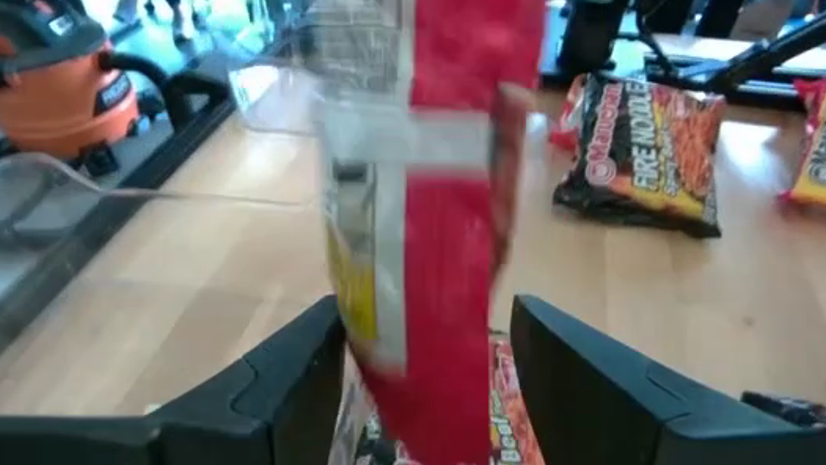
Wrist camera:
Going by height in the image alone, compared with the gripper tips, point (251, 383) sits lower.
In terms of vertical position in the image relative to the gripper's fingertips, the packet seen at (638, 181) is further up.
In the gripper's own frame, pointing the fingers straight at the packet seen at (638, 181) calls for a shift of 20 cm to the right and 5 cm down.
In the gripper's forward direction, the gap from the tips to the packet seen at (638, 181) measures 30 cm.
